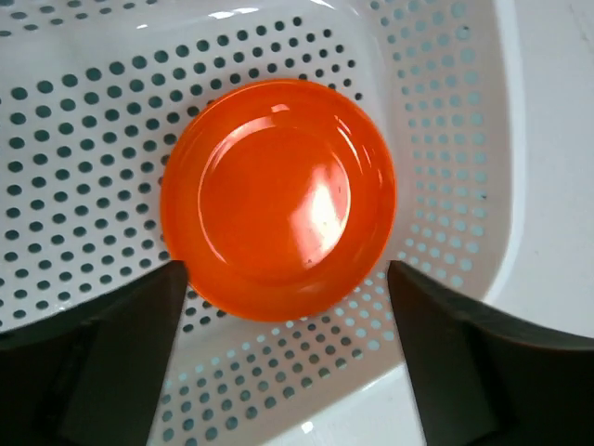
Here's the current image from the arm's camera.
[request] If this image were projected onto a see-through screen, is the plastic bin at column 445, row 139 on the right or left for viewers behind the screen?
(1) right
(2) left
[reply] 2
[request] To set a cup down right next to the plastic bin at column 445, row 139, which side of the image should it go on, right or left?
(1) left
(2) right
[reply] 2
